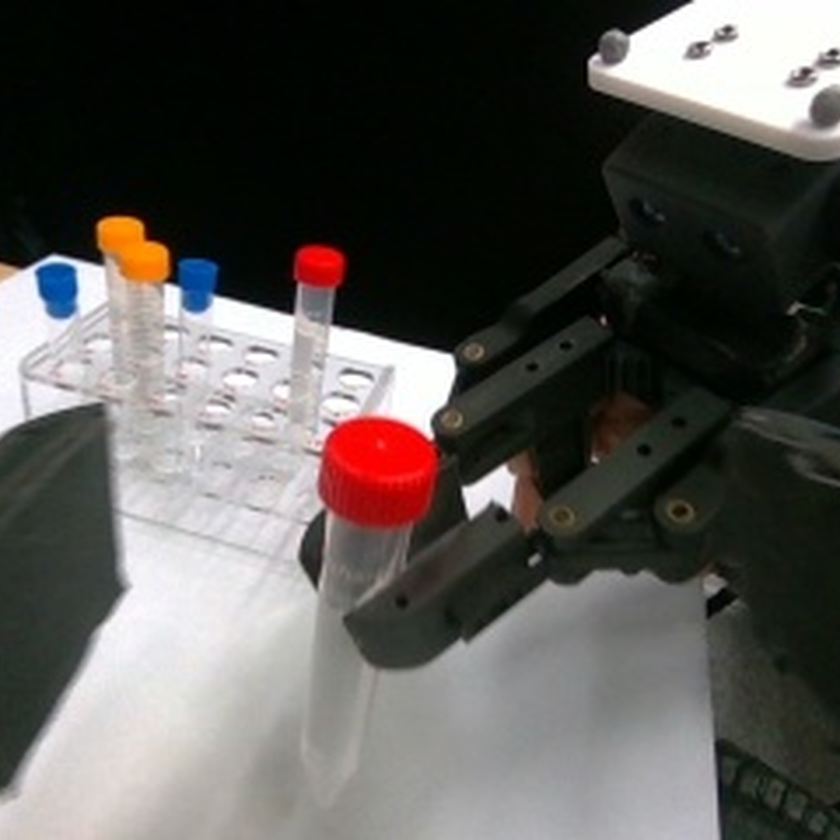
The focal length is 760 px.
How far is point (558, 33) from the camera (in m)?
0.80
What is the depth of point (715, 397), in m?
0.16
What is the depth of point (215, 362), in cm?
36.1
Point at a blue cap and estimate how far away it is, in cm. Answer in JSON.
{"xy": [194, 271], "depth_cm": 33.1}
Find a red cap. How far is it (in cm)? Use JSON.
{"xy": [379, 460], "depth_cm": 13.8}
